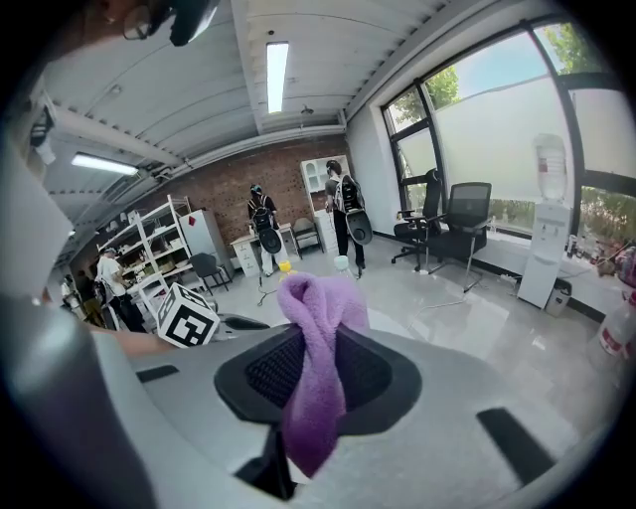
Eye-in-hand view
Prompt: What's the distance from my viewpoint to the spot at 239,306? No need to be exact.
Response: Approximately 194 cm

Prompt: Of the spot at 322,170 and the spot at 206,224, which is a longer way from the camera?
Response: The spot at 322,170

Prompt: Is it more than 40 cm from the camera to the spot at 431,332? Reply YES or NO.
Response: YES

Prompt: I'm trying to tell which is farther from the camera, the spot at 317,117 or the spot at 378,296.
Response: The spot at 317,117

Prompt: Tell me the distance from the camera to the spot at 209,264. No need to be exact.
Response: Approximately 221 cm

